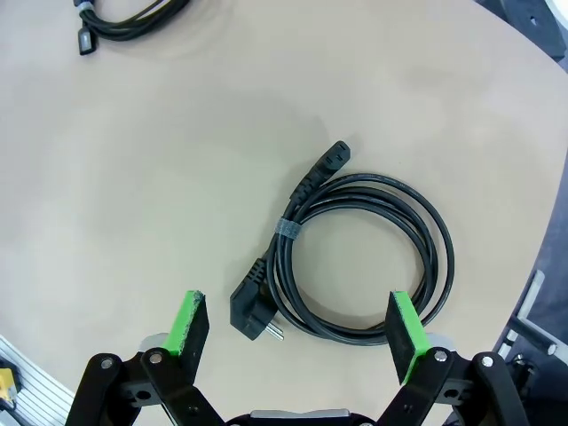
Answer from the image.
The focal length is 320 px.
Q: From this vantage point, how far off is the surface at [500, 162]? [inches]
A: 10.1
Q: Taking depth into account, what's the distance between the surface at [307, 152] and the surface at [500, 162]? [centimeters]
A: 18.7
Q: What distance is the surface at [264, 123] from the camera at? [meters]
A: 0.262
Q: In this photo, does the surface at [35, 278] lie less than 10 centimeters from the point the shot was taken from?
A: No.
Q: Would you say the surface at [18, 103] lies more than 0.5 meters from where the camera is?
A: No.
